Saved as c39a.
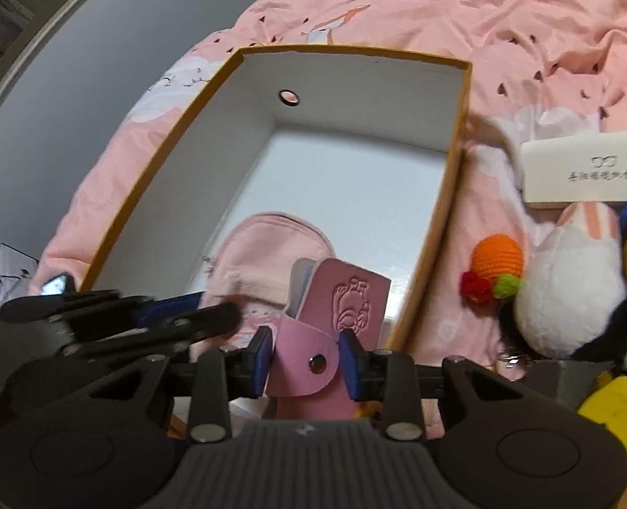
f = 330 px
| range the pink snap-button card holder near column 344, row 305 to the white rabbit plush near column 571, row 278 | 126 millimetres |
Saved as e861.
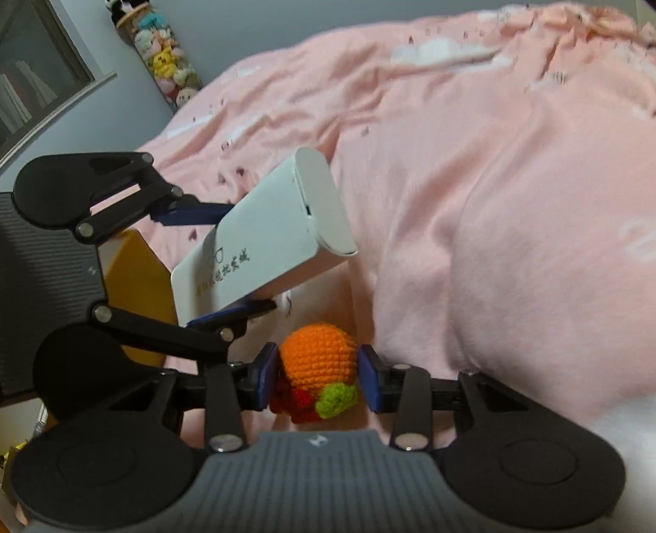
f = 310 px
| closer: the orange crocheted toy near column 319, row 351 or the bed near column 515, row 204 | the bed |
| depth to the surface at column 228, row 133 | 438 millimetres |
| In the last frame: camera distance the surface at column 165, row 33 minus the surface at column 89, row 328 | 940 millimetres |
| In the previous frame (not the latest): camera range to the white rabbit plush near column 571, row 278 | 135 millimetres |
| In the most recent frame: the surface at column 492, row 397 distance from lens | 72 millimetres |
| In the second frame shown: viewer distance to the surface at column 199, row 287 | 169 millimetres |
